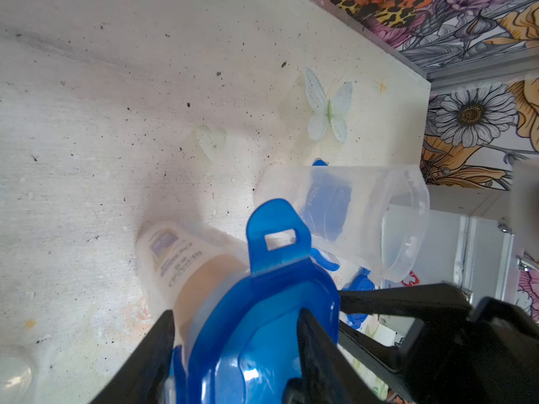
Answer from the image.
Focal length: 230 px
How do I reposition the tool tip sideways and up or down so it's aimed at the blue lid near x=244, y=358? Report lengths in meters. right by 0.002 m, then down by 0.001 m
